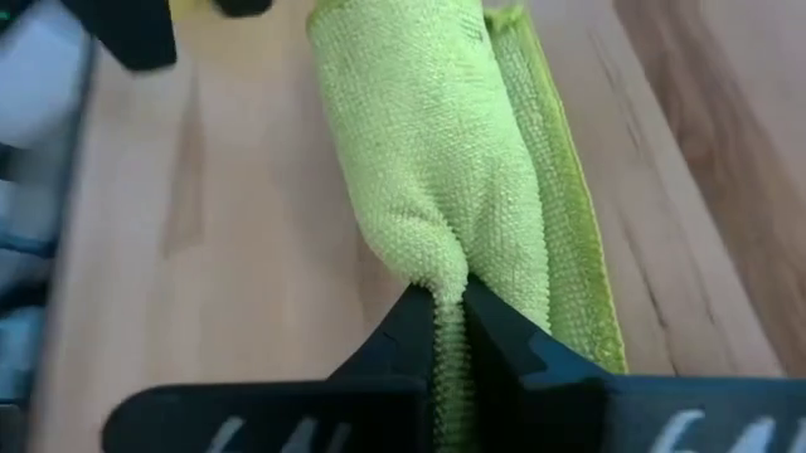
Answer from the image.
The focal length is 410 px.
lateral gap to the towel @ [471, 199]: right: 0.6 cm
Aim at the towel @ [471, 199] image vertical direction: up
